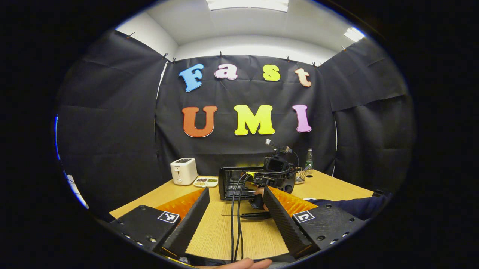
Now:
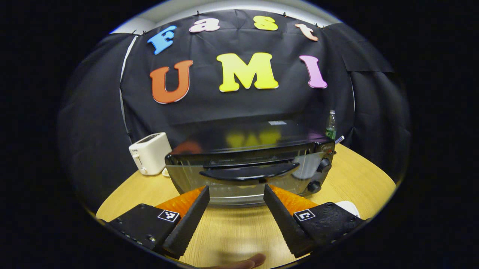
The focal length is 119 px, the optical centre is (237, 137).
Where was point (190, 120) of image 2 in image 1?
[212, 152]
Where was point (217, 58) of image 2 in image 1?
[235, 108]
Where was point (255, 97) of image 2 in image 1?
[258, 140]
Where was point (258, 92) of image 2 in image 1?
[260, 136]
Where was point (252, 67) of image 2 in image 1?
[257, 117]
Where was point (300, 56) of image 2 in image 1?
[293, 106]
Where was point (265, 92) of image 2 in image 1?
[265, 136]
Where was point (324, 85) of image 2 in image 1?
[308, 129]
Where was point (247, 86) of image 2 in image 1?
[253, 132]
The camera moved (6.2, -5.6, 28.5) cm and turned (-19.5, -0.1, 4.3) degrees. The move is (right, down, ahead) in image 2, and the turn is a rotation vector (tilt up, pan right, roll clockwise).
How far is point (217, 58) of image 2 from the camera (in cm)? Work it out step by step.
In image 1: (235, 108)
Lens distortion: too large to triangulate
Estimated depth: about 52.6 cm
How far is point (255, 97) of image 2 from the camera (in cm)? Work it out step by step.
In image 1: (258, 140)
Lens distortion: too large to triangulate
Estimated depth: about 59.8 cm
